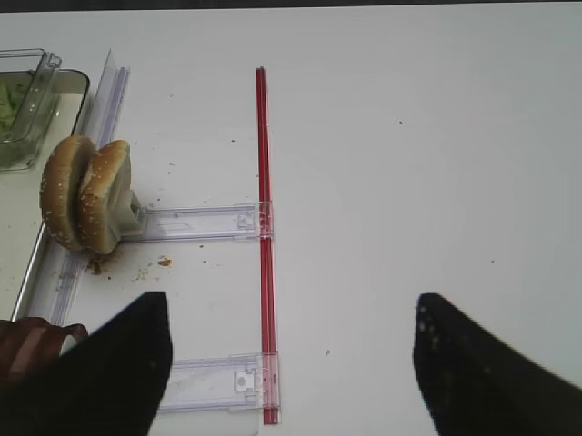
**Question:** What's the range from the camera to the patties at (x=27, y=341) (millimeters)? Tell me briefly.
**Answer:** The patties at (x=27, y=341) is at a depth of 252 mm.

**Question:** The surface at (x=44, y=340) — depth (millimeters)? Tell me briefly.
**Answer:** The surface at (x=44, y=340) has a depth from the camera of 255 mm.

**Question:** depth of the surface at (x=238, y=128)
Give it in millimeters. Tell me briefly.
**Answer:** The surface at (x=238, y=128) sits 426 mm from the camera.

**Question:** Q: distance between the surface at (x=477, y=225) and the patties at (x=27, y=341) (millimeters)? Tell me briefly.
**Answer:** The straight-line distance between the surface at (x=477, y=225) and the patties at (x=27, y=341) is 327 mm.

